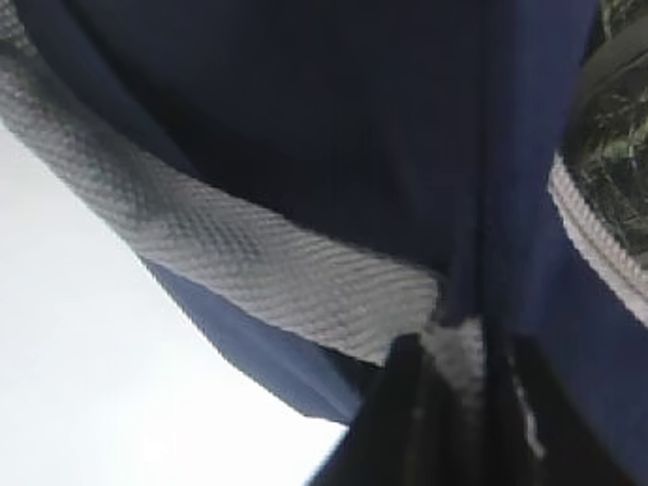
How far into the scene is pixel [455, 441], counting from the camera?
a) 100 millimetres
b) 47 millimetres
a

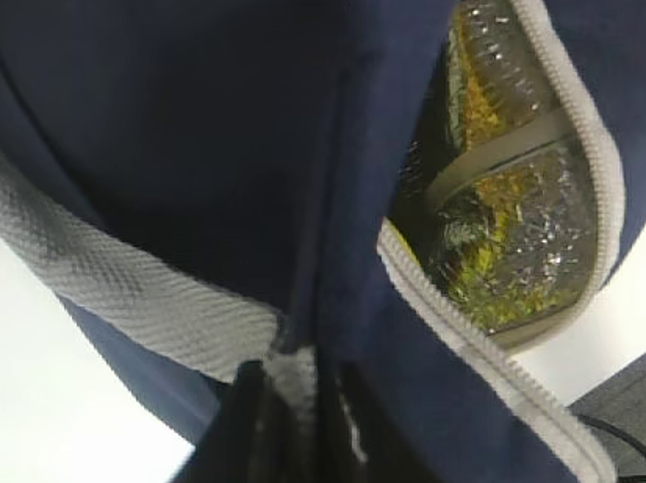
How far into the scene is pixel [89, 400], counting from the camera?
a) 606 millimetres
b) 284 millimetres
b

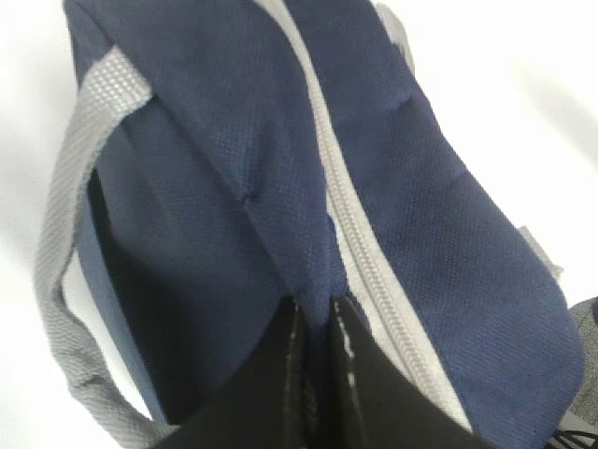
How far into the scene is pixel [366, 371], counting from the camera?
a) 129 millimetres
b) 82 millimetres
b

